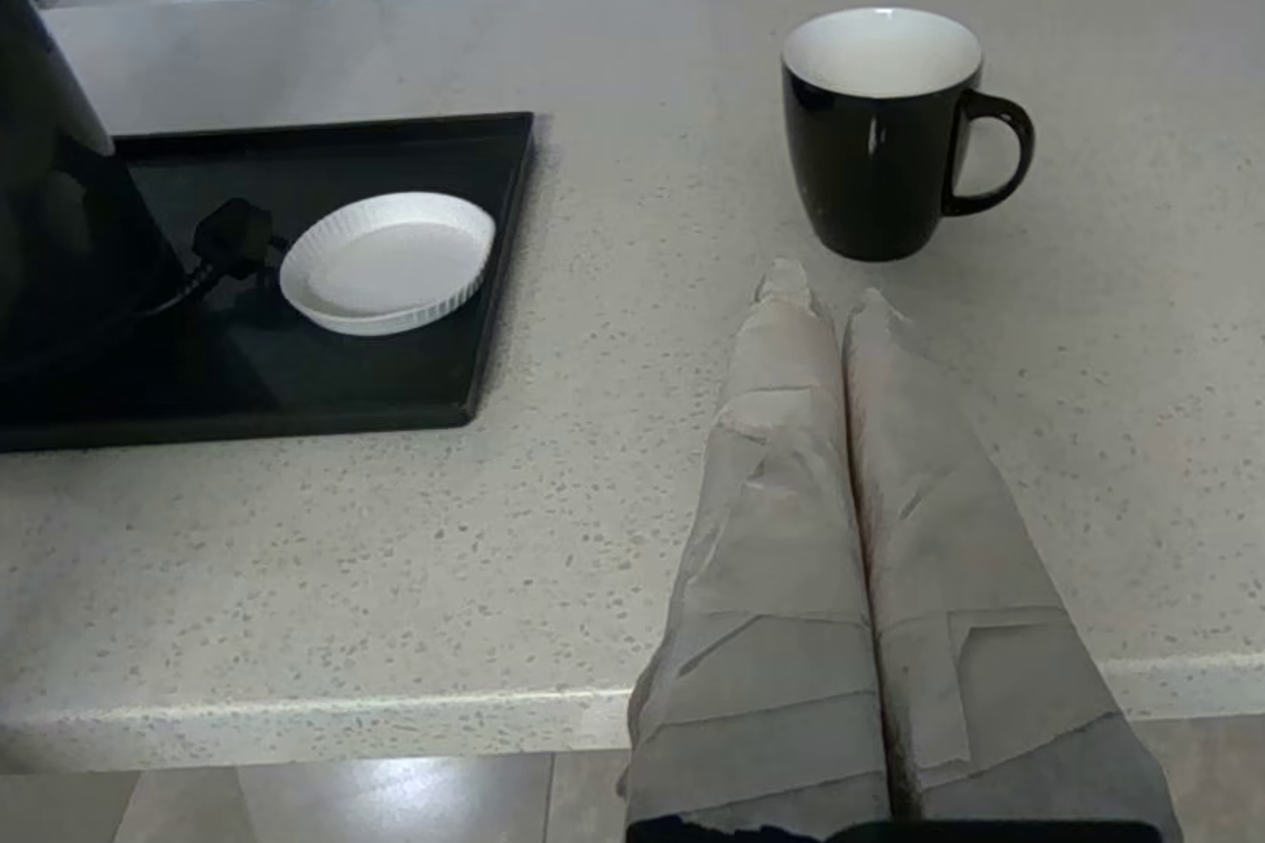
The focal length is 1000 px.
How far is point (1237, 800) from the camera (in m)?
1.09
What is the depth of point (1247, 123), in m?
0.56
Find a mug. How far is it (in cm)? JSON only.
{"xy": [886, 131], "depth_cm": 42.8}
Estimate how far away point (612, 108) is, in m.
0.58
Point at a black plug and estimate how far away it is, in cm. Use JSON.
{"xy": [232, 235], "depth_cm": 47.3}
